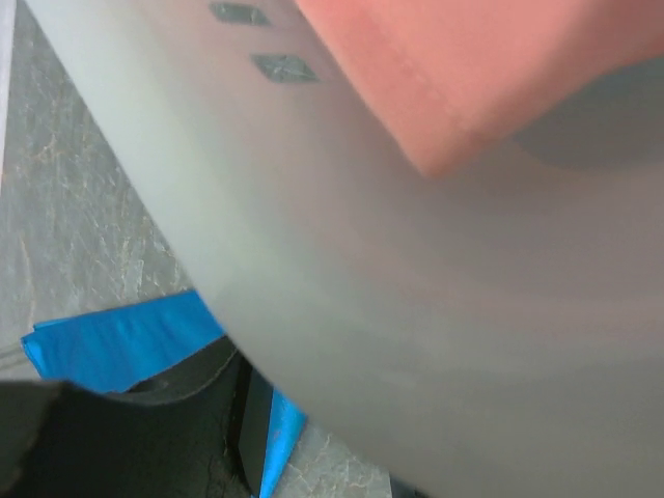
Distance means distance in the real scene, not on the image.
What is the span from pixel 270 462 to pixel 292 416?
3.7cm

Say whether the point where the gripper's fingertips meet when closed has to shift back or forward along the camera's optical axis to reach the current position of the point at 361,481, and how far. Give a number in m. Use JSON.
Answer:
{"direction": "forward", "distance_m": 0.030}

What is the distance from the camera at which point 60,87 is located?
0.983ft

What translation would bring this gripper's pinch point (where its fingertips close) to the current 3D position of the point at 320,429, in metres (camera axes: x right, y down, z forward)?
(-0.003, 0.063, 0.041)

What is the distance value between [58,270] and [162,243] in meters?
0.194

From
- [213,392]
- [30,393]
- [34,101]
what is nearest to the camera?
[30,393]

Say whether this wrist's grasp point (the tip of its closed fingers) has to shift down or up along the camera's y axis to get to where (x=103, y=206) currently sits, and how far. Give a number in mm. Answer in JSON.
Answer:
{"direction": "up", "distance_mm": 52}

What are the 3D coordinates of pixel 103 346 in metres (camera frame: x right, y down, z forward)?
(-0.187, 0.079, 0.331)

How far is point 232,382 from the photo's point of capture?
3.20 inches

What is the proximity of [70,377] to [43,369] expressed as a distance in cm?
7.0

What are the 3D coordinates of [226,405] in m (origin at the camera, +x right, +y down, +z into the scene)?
(-0.019, 0.029, 0.074)

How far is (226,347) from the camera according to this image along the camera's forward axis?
99 millimetres

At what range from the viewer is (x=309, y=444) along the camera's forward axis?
19.7cm

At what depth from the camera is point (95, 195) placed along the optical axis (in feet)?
0.964

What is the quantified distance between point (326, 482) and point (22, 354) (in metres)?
0.505

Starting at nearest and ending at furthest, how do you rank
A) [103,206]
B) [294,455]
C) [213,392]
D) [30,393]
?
[30,393], [213,392], [294,455], [103,206]

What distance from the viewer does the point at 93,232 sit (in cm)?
30.8

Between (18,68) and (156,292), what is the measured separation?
9.93 inches

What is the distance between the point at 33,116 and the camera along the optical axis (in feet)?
1.123

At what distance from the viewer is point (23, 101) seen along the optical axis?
351 mm

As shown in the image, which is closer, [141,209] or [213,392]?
[213,392]

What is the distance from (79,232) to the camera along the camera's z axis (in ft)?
1.066

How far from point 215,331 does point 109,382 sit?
0.583 ft

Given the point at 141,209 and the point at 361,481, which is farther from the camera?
the point at 141,209

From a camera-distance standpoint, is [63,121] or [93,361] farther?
[93,361]

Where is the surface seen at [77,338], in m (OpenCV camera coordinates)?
(-0.230, 0.080, 0.365)

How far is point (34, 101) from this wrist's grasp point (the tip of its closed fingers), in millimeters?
339
